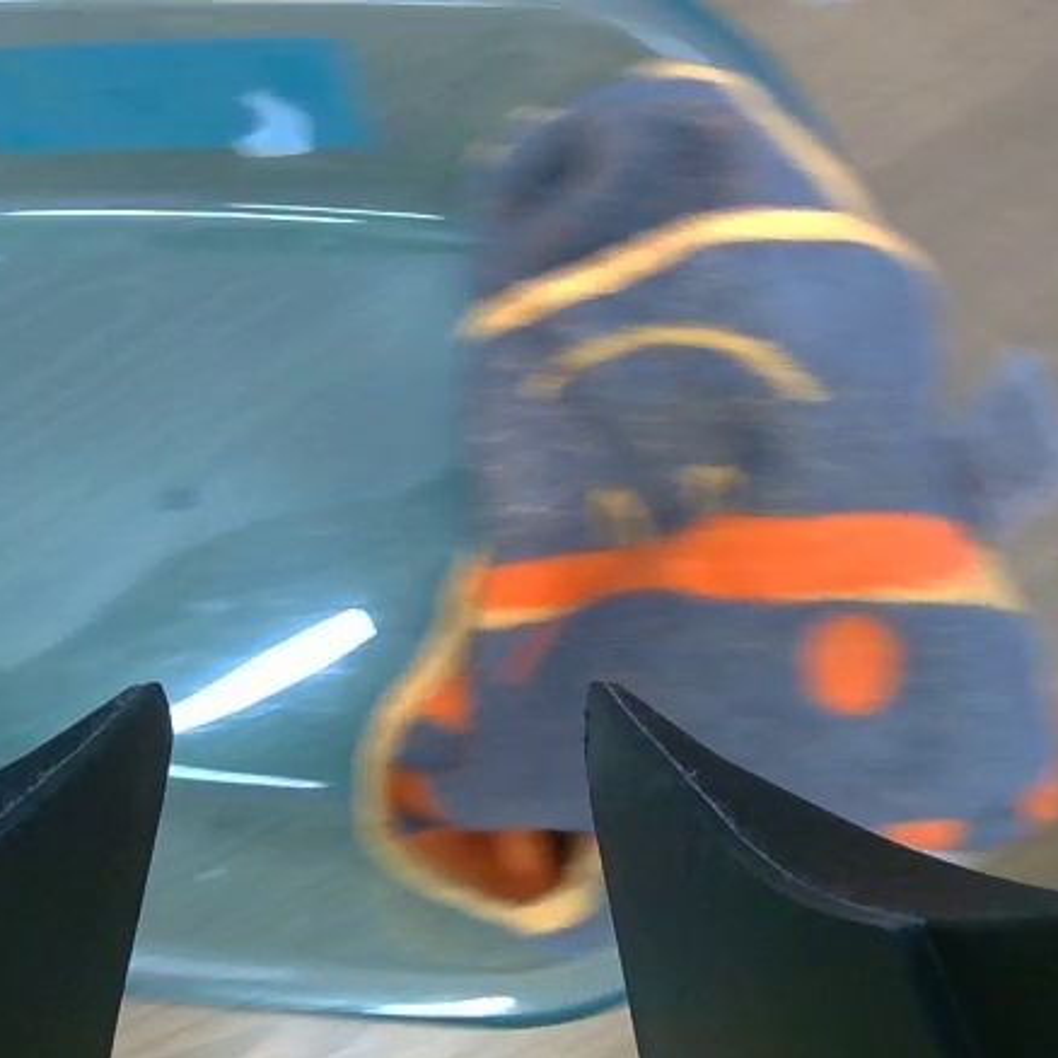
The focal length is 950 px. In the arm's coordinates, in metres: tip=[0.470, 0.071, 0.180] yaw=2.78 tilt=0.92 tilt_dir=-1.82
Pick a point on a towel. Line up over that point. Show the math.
Towel: pixel (740, 520)
Where the gripper would land: (460, 667)
Gap right in the image ~ 0.068 m
Gap up in the image ~ 0.034 m
Image right, in the arm's axes = (cos(yaw), sin(yaw)) = (cos(2.78), sin(2.78)) = (-0.935, 0.354)
Image up, in the arm's axes = (-sin(yaw), cos(yaw)) = (-0.354, -0.935)
Move = gap right * image right + gap up * image up = 0.068 * (-0.935, 0.354) + 0.034 * (-0.354, -0.935) = (-0.076, -0.008) m
Goal = tip + move = (0.470, 0.071) + (-0.076, -0.008) = (0.394, 0.063) m
Distance to move = sqrt((-0.076)**2 + (-0.008)**2) = 0.076 m
Lined up already (within 0.02 m)? 0.076 >= 0.02, so no
